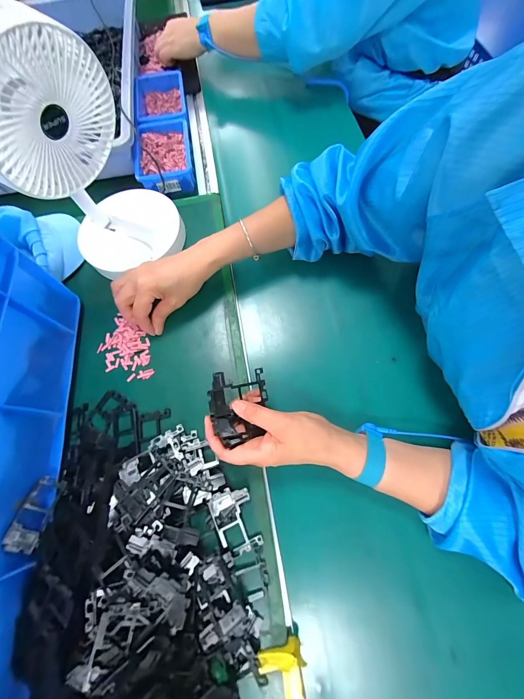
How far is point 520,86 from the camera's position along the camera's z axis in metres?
0.16

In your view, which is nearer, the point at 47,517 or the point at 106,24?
the point at 47,517

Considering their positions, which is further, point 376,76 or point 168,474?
point 376,76

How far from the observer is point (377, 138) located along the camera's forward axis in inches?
11.04

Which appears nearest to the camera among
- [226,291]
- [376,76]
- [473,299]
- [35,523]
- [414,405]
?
[473,299]

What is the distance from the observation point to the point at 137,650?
28.6cm

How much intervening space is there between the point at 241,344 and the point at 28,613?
333mm

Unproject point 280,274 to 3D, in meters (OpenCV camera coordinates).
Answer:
(0.029, -0.124, 0.454)

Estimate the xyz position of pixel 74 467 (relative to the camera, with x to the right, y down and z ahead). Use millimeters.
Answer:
(-220, 133, 369)

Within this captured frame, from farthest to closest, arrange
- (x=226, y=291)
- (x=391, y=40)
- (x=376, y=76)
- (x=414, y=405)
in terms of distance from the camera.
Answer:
(x=376, y=76) > (x=391, y=40) > (x=226, y=291) > (x=414, y=405)

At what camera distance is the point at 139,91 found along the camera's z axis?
0.54 metres

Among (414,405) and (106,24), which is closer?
(414,405)

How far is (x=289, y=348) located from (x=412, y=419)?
187mm

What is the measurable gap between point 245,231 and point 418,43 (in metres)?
0.65

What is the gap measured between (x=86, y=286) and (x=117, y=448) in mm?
251

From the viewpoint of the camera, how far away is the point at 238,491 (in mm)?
351

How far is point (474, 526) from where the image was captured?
289mm

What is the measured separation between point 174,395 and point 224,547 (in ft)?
0.59

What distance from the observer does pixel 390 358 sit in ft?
1.35

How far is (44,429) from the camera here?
1.217 ft

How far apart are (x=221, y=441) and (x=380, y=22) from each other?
810mm

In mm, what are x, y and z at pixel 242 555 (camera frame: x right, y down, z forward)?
(-20, 215, 343)

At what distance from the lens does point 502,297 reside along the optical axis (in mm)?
218
